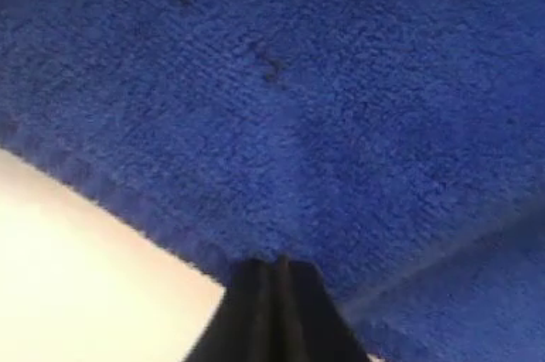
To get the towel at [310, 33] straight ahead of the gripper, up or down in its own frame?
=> up
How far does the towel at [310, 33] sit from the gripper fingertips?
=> around 5.0 cm
